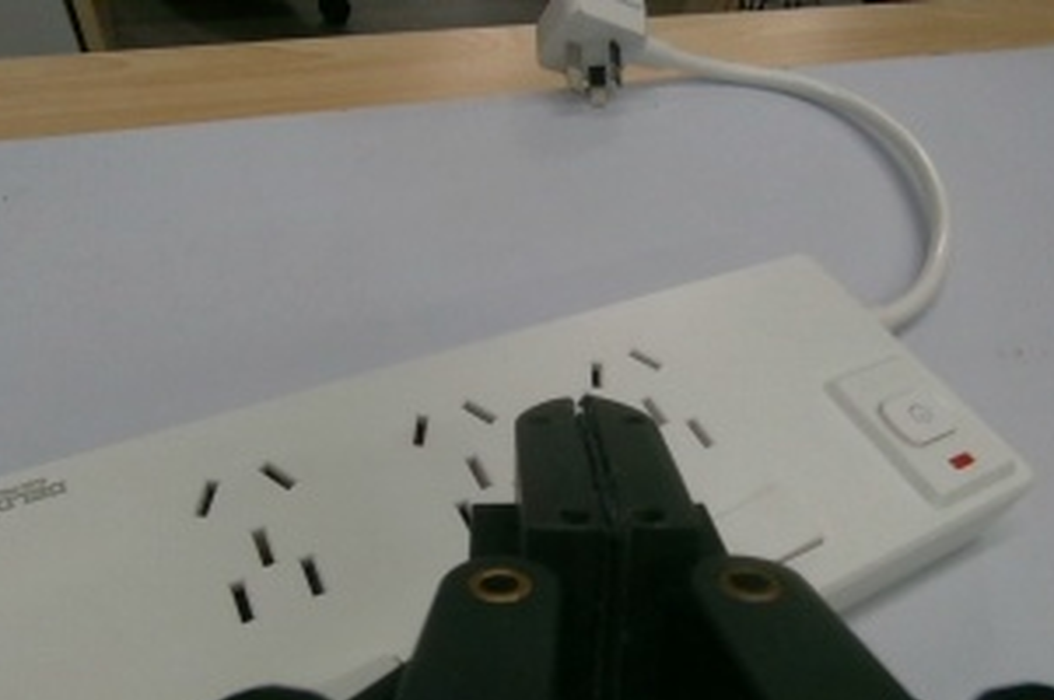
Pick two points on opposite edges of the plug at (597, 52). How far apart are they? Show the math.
Actual size ≈ 3.9 cm
Opposite edges: (537, 52), (639, 52)
Size in the image = 639 − 537 = 102 px
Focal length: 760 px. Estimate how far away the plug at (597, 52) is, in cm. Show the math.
Distance = focal length × actual size / size in the image = 760 × 3.9 / 102 = 29.1 cm
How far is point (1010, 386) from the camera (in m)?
0.23
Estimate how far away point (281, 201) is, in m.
0.24
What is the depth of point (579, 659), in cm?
8.0
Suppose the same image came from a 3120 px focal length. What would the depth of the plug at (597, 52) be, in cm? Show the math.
Distance = focal length × actual size / size in the image = 3120 × 3.9 / 102 = 119.3 cm
